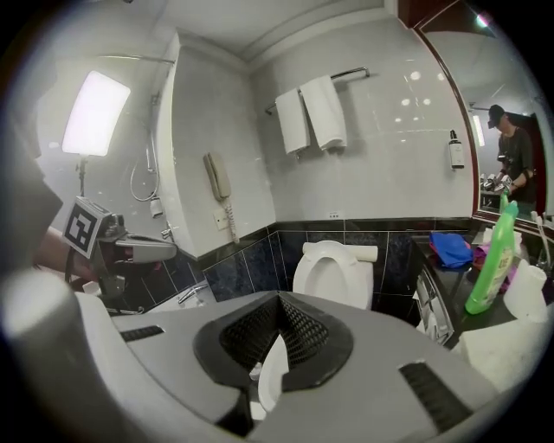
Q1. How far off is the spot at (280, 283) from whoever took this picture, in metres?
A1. 0.972

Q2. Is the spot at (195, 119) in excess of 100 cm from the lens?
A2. no

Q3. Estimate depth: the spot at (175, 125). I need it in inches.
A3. 15.1

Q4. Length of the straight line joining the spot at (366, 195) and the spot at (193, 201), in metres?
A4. 0.795

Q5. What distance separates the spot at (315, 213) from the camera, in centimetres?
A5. 75.4

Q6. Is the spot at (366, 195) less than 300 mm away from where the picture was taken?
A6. no

